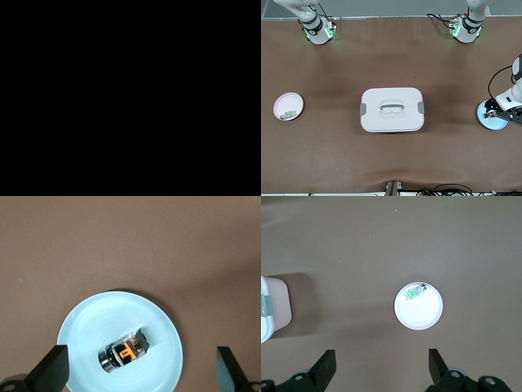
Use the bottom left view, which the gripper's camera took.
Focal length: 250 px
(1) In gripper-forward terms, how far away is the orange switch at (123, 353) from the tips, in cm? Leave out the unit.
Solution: 17.1
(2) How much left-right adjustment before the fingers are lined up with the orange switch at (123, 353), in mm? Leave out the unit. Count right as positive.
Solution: -37
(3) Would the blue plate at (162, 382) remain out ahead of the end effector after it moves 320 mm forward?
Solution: nope
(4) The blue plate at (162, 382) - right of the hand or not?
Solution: yep
